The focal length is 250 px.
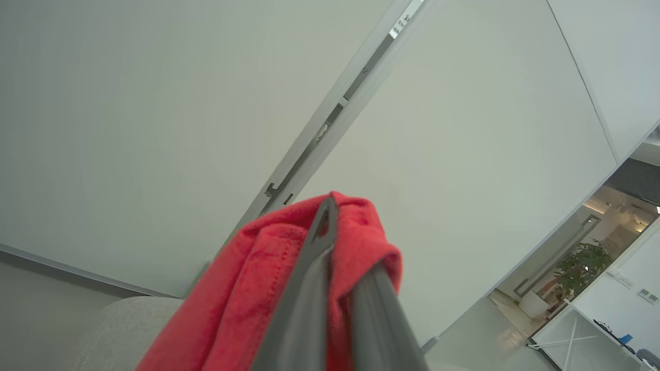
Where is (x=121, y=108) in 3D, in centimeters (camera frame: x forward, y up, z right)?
(46.5, 14.3, -39.1)

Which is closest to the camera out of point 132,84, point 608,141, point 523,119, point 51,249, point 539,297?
point 132,84

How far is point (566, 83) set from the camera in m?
0.666

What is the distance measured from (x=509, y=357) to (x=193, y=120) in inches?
129.19

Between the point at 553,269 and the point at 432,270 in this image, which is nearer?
the point at 432,270

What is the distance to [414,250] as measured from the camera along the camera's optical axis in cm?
82.6

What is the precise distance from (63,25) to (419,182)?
80.4 cm

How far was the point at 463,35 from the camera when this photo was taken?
1.821ft

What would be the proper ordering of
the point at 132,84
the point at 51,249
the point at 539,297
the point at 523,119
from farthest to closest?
the point at 539,297
the point at 523,119
the point at 51,249
the point at 132,84

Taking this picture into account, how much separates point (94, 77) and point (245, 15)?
29.0cm

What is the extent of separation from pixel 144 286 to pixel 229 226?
0.935 feet

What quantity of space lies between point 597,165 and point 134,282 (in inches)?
59.36

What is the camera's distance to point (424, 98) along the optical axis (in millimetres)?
602

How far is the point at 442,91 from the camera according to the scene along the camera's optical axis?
1.985 ft

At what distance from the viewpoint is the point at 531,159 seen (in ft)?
2.536

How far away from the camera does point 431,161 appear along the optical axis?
687 millimetres

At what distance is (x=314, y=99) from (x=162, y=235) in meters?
0.482

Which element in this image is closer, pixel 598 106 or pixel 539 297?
pixel 598 106

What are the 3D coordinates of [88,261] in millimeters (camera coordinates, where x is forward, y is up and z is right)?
(581, -184, -573)

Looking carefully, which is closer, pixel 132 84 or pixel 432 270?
pixel 132 84

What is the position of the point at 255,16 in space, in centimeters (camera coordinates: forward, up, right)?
(45.4, 30.5, -13.5)

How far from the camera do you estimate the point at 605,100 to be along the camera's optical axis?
727mm

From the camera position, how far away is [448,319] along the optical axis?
3.514ft
